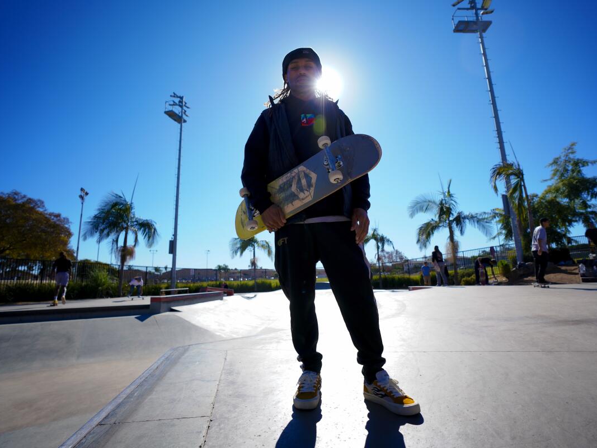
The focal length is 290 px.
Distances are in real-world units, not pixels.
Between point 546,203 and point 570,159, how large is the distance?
5.52 m

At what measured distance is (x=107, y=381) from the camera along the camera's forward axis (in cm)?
346

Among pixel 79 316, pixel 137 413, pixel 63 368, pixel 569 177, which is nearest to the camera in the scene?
pixel 137 413

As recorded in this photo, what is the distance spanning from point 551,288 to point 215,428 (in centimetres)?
772

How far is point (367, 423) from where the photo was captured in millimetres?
1098

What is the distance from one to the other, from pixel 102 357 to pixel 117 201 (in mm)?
18487

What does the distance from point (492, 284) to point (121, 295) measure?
759 inches

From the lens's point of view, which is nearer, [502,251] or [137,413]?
[137,413]

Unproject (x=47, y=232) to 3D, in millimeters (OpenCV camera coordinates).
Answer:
(-18901, 630, 23264)

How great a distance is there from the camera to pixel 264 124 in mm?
1990

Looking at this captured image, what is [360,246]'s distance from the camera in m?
1.69

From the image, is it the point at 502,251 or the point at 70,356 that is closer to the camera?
the point at 70,356

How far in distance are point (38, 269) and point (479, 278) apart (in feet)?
68.3

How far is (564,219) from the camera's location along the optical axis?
2292cm

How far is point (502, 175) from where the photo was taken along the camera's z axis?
487 inches

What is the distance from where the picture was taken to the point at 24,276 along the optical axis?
553 inches

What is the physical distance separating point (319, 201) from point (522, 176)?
13476 millimetres

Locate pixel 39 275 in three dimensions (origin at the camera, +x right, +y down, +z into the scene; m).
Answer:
(-12.15, 2.40, 14.53)

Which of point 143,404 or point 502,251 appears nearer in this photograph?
point 143,404

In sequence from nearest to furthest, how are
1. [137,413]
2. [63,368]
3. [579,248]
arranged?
[137,413], [63,368], [579,248]

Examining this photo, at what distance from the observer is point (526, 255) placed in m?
14.4

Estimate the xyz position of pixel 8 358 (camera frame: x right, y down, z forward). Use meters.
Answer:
(-4.00, 1.86, 4.29)

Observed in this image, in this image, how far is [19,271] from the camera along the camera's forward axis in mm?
14156
